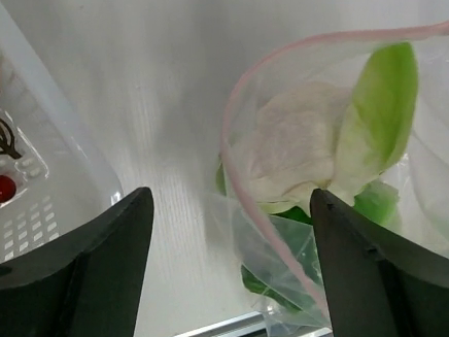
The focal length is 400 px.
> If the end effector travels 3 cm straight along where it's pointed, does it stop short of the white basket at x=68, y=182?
Yes.
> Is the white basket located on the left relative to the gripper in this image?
Yes.
